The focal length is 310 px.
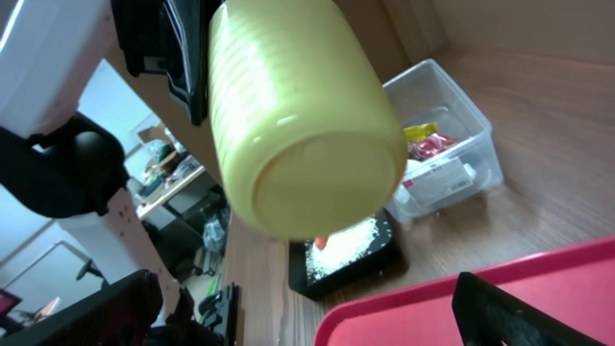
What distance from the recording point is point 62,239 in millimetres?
2634

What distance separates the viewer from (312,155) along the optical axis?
79 mm

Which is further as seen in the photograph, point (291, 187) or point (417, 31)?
point (417, 31)

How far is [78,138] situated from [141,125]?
241.1cm

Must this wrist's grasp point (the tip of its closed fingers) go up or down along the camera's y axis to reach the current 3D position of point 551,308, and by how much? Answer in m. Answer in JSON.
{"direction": "down", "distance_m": 0.095}

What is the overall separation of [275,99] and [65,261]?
11.195 feet

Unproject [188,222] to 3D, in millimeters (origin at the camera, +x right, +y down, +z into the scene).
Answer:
(-973, 424, 2617)

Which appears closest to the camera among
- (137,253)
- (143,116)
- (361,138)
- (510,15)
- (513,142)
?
(361,138)

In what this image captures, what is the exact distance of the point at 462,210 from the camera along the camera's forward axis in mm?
437

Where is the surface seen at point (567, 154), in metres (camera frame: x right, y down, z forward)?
(0.341, -0.023, 0.400)

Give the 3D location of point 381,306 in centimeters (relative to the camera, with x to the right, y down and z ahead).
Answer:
(9.9, 17.4, 40.2)

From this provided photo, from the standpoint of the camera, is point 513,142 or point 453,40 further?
point 453,40

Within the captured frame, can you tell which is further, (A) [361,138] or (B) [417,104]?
(B) [417,104]

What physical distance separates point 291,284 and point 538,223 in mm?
350

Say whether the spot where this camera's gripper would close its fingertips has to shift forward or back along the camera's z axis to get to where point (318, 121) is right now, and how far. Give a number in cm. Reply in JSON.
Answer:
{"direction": "back", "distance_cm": 2.1}

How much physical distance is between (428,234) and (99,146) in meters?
0.425

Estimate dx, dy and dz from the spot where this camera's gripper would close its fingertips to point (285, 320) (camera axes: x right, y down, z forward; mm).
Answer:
(-30, 202, 402)

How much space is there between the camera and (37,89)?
25.4 centimetres

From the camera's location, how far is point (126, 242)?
347 millimetres

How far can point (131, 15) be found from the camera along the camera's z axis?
0.166 m

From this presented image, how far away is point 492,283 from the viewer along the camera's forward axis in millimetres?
342

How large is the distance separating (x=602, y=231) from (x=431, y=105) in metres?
0.401

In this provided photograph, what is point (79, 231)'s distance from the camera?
0.322 meters

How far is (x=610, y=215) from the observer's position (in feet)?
1.055

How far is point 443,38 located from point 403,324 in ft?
2.435

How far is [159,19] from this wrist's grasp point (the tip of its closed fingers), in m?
0.154

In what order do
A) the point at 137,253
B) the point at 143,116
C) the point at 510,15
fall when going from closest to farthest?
1. the point at 137,253
2. the point at 510,15
3. the point at 143,116
